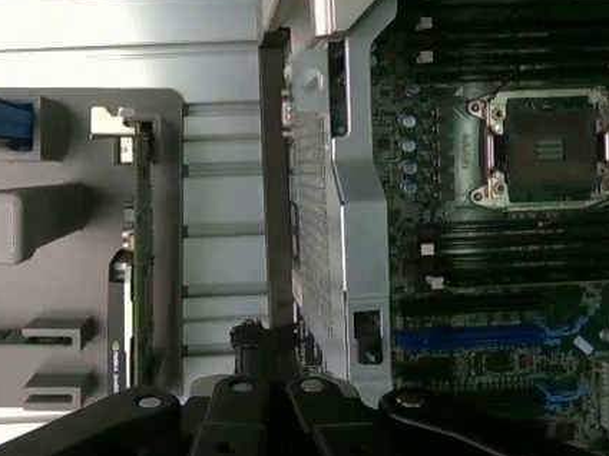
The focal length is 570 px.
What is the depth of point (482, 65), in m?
0.350
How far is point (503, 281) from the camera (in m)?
0.351
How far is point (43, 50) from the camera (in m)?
0.368
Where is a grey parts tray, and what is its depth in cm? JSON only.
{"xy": [42, 303], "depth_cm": 36.4}
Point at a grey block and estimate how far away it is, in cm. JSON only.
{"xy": [3, 224], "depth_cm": 22.3}
